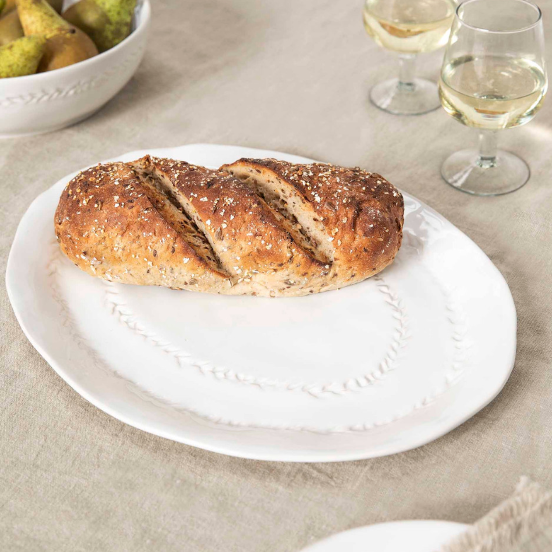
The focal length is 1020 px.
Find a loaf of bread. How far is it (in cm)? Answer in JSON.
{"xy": [231, 225], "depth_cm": 73.9}
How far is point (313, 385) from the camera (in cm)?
69.4
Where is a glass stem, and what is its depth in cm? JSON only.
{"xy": [487, 149], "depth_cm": 86.5}
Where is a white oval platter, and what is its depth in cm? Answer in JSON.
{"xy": [276, 345], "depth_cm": 72.4}
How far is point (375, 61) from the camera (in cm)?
103.5
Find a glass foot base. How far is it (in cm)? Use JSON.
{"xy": [485, 176], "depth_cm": 86.8}
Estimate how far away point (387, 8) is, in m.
0.904
